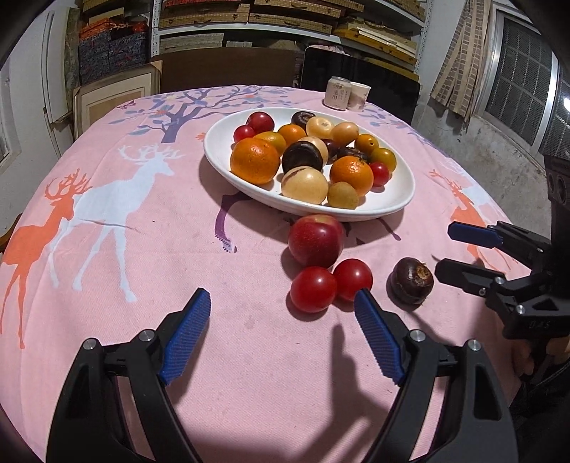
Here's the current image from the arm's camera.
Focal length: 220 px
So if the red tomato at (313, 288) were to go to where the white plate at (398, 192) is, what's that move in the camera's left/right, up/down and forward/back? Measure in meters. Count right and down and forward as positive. [0.116, -0.081, 0.099]
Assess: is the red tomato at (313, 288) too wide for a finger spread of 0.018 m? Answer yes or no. Yes.
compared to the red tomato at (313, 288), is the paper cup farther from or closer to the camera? farther
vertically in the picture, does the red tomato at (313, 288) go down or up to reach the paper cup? up
